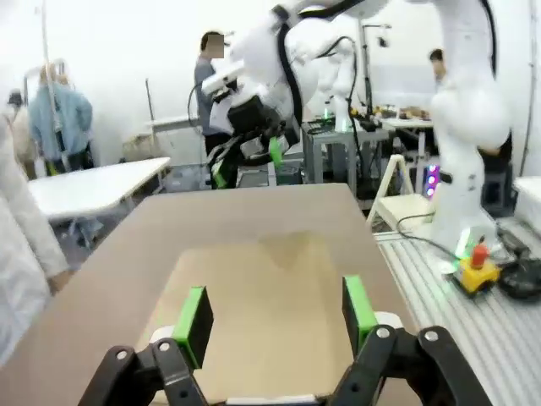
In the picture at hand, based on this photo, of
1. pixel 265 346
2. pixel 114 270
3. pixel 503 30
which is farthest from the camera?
pixel 503 30

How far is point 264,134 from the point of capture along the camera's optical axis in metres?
0.450

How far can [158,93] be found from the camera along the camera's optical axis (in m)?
3.778

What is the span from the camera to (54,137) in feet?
5.310

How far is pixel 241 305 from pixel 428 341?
0.730 feet

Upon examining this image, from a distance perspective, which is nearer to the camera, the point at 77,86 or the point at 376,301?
the point at 376,301

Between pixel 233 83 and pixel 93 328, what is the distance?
434 millimetres

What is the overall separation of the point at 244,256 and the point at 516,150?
9.994ft

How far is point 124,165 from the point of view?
4.280ft

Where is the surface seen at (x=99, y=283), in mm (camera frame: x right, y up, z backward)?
(-306, -136, -474)

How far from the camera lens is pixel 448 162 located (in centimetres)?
60.0

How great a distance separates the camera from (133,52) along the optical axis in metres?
3.533

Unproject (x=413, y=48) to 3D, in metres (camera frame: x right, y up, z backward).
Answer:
(1.694, 1.889, -3.037)

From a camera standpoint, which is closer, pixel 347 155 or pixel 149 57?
pixel 347 155

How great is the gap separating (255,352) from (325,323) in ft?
0.221

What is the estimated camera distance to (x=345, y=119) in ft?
7.459

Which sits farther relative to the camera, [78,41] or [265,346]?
[78,41]

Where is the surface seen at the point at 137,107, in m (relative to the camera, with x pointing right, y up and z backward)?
(-1.874, 1.391, -3.852)

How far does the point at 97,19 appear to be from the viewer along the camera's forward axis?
3.293 meters

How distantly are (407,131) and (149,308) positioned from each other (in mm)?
2503

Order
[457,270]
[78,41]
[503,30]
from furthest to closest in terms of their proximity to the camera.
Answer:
[78,41] → [503,30] → [457,270]

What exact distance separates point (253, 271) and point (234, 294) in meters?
0.046

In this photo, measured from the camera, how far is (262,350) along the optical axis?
0.783ft
